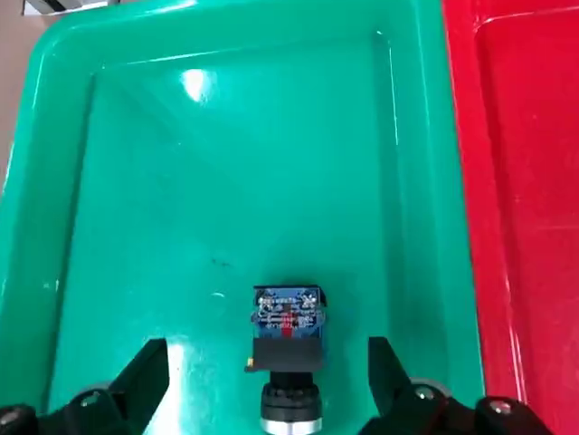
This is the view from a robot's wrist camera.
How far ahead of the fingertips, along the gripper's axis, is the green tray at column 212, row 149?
around 8.2 centimetres
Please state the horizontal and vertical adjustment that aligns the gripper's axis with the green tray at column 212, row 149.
4.3 centimetres left, 9.1 centimetres up
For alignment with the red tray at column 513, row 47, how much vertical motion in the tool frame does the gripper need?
14.9 centimetres up
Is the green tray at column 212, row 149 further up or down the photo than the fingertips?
up
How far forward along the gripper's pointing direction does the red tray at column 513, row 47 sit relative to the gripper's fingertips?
around 6.8 centimetres
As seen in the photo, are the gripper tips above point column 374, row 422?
yes
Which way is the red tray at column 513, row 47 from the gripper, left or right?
right
